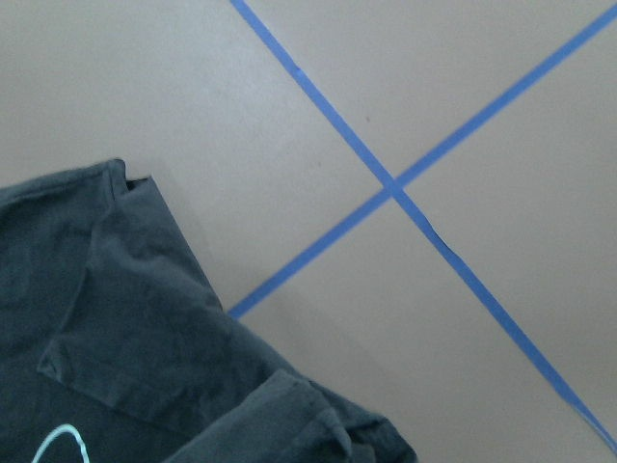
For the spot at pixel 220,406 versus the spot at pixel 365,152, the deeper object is the spot at pixel 365,152.
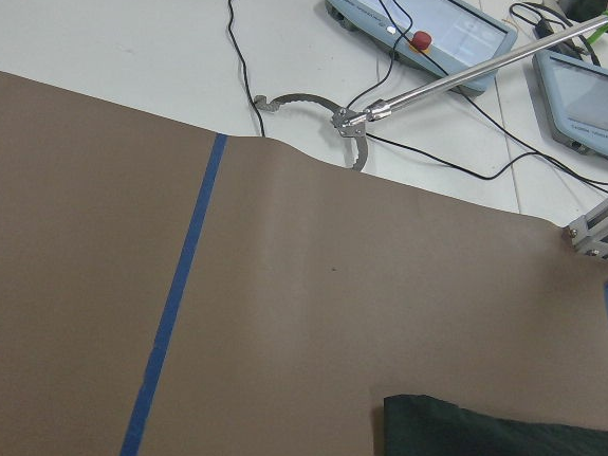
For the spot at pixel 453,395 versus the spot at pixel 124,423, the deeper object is the spot at pixel 453,395.
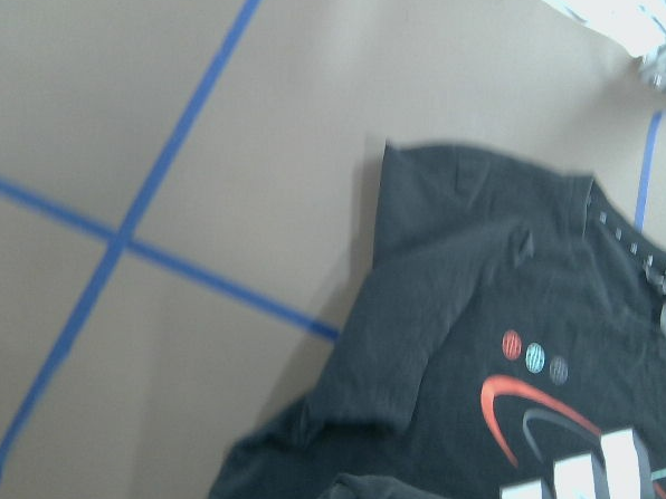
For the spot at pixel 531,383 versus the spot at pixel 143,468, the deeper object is the spot at pixel 531,383.
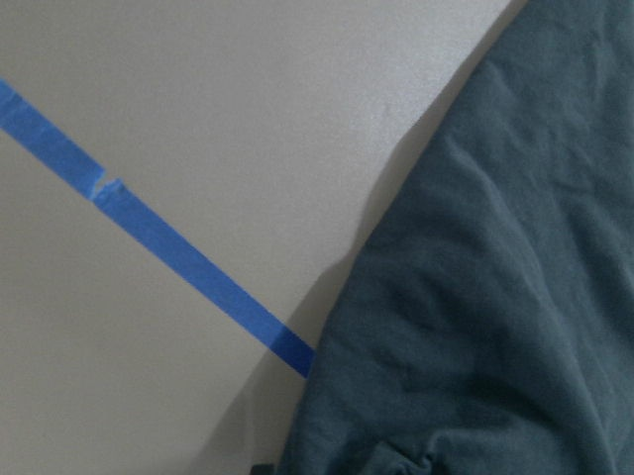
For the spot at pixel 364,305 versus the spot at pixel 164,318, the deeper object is the spot at pixel 364,305.
